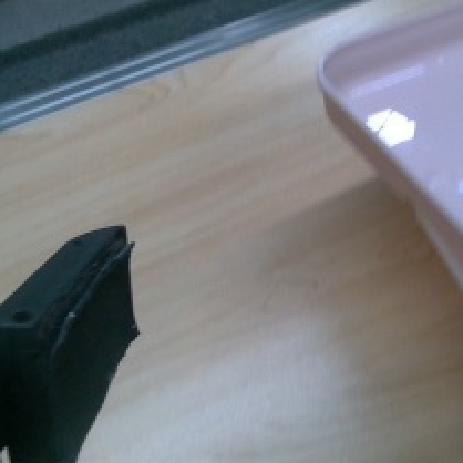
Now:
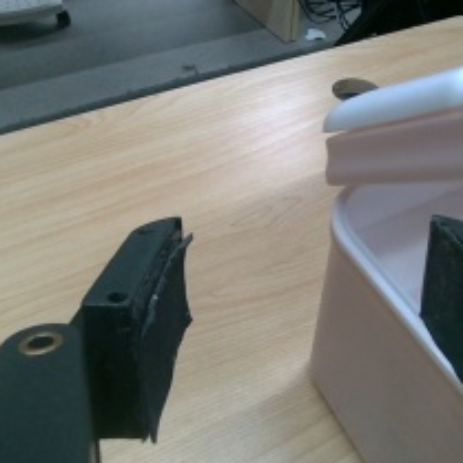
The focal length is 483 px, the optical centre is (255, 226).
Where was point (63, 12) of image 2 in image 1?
out of view
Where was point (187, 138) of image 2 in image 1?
[300, 113]
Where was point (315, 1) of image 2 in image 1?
out of view
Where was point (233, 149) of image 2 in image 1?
hidden
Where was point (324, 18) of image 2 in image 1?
out of view
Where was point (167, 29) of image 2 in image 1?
out of view
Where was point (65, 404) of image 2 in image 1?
on the gripper
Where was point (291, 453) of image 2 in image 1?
out of view
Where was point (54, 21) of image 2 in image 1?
out of view
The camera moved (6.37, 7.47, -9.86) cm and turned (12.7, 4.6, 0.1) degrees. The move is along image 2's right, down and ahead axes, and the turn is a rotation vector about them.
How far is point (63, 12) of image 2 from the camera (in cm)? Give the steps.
Match in image 1: out of view, so can't triangulate
Depth ≈ 178.2 cm
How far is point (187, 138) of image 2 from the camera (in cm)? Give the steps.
Match in image 1: (300, 113)
Lens distortion: small
Without the rotation = (300, 113) rotated by (-12.7, -4.6, -0.1) degrees = (260, 222)
Parallax in y = 222 - 138 = 84 px
Pixels from centre = 222 - 226 = -4 px
Depth = (focal length · move down - pixels from centre · move ahead) / parallax = (483 · 7.47 - (-4) · (-9.86)) / 84 = (3608.01 - 39.44) / 84 = 3568.57 / 84 = 42.5 cm
